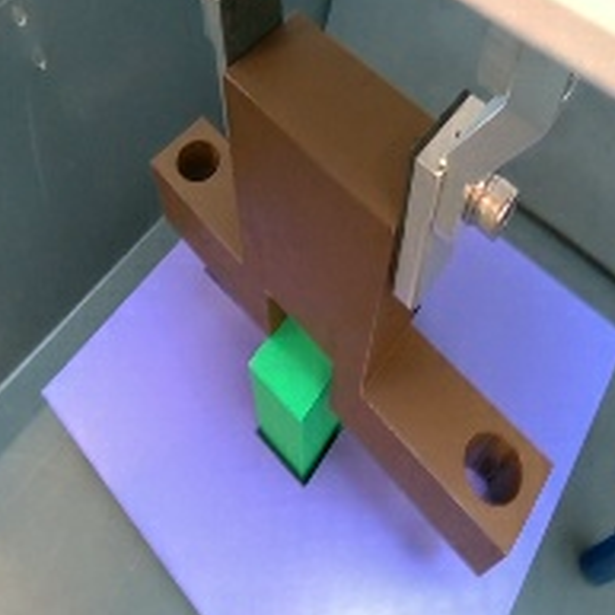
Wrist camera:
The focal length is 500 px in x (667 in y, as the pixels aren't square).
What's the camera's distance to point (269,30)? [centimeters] 14.2 cm
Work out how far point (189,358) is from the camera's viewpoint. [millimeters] 272 mm
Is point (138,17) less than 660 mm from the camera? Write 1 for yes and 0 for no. 1
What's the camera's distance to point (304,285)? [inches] 6.4 in
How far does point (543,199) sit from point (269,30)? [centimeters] 29.2 cm
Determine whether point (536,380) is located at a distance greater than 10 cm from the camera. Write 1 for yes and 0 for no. 1
